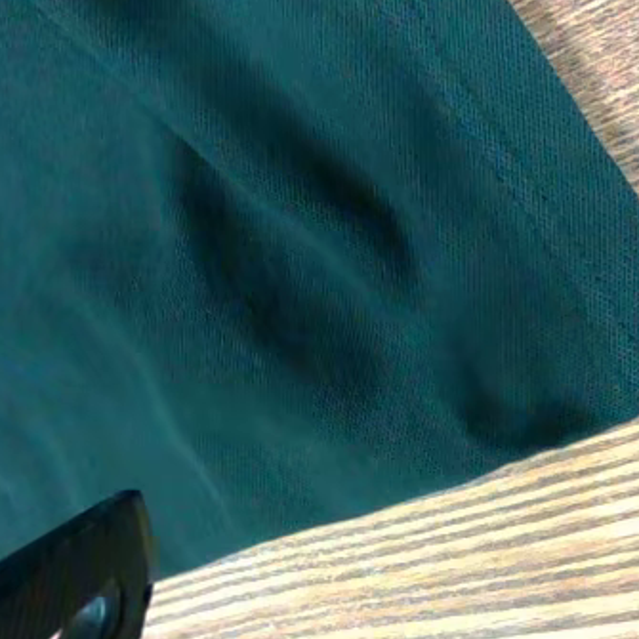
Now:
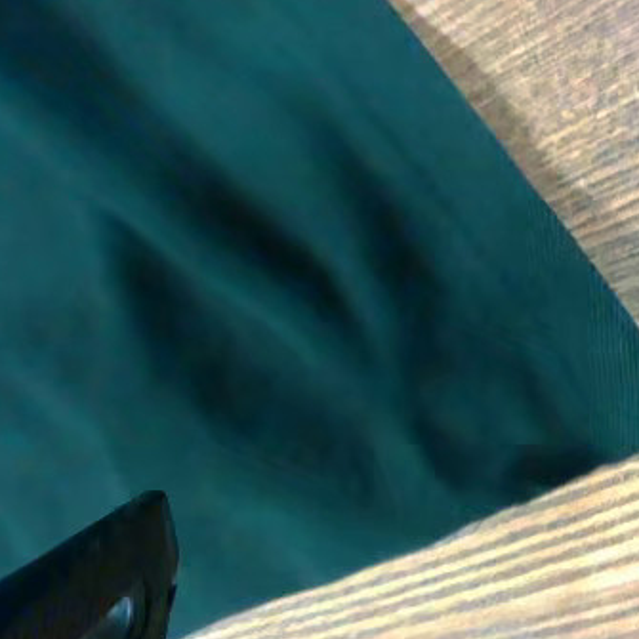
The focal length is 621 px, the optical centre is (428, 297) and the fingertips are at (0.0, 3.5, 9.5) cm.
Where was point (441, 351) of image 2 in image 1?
[493, 296]
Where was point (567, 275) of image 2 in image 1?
[623, 229]
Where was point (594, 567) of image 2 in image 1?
[618, 515]
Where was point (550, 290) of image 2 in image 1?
[606, 242]
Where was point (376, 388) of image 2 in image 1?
[425, 328]
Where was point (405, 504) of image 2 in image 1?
[439, 446]
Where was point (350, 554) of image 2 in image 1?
[382, 491]
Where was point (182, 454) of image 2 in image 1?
[228, 383]
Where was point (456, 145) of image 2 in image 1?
[526, 94]
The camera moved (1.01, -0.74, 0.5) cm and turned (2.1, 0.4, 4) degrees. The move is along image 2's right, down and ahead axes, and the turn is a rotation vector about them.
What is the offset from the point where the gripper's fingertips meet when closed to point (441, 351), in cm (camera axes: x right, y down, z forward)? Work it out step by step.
Same point in image 1: (493, 296)
Lens distortion: small
Corrected for the turn = (493, 296) rotated by (-2.1, -0.4, -4) degrees = (489, 314)
Shift in x = 489 - 441 = 48 px
Pixels from centre = 489 - 428 = 61 px
Depth = (focal length * move right - pixels from centre * move ahead) / shift = (621 * 1.01 - 61 * 0.5) / 48 = (627.21 - 30.5) / 48 = 596.71 / 48 = 12.4 cm
Right of the camera = (x - centre x) * depth / focal length = (441 - 428) * 12.4 / 621 = 0.3 cm
Down from the camera = (y - centre y) * depth / focal length = (351 - 297) * 12.4 / 621 = 1.1 cm
From the fingertips = (right, down, depth) - fingertips = (0.3, 1.1, 12.4) - (0.0, 3.5, 9.5) = (0.3, -2.4, 2.9) cm
Between the fingers? no
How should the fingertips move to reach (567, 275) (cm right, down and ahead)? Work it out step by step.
Same point in image 1: (623, 229)
Lens distortion: small
Corrected for the turn = (623, 229) rotated by (-2.1, -0.4, -4) degrees = (613, 239)
Shift in x = 613 - 567 = 46 px
Pixels from centre = 613 - 428 = 185 px
Depth = (focal length * move right - pixels from centre * move ahead) / shift = (621 * 1.01 - 185 * 0.5) / 46 = (627.21 - 92.5) / 46 = 534.71 / 46 = 11.6 cm
Right of the camera = (x - centre x) * depth / focal length = (567 - 428) * 11.6 / 621 = 2.6 cm
Down from the camera = (y - centre y) * depth / focal length = (275 - 297) * 11.6 / 621 = -0.4 cm
From the fingertips = (right, down, depth) - fingertips = (2.6, -0.4, 11.6) - (0.0, 3.5, 9.5) = (2.6, -3.9, 2.1) cm
Between the fingers? no
